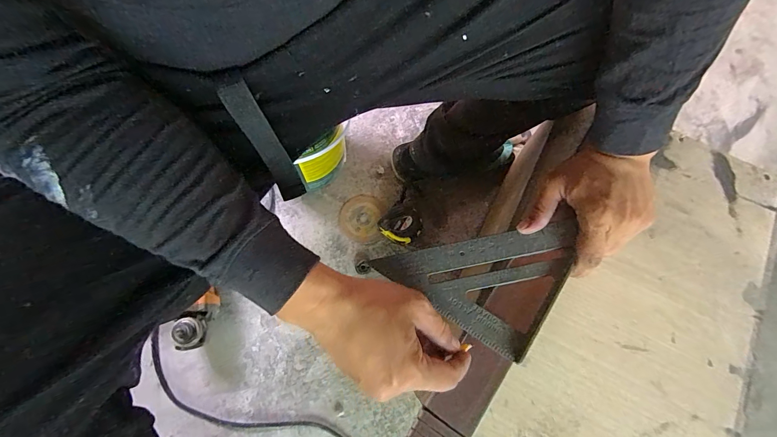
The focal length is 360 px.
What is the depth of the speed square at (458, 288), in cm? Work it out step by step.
Opposite edges: (355, 265), (570, 265)
Real size ≈ 22.9 cm
Size in pixels = 570 − 355 = 215 px
Distance = focal length × real size ÷ size in pixels = 360 × 22.9 ÷ 215 = 38.3 cm
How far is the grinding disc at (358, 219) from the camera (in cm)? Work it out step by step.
Opposite edges: (362, 194), (362, 244)
Real size ≈ 9.9 cm
Size in pixels = 244 − 194 = 50 px
Distance = focal length × real size ÷ size in pixels = 360 × 9.9 ÷ 50 = 71.3 cm
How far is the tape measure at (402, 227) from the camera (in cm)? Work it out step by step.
Opposite edges: (414, 207), (386, 238)
Real size ≈ 7.8 cm
Size in pixels = √((414 − 386)² + (238 − 207)²) = 42 px
Distance = focal length × real size ÷ size in pixels = 360 × 7.8 ÷ 42 = 66.9 cm
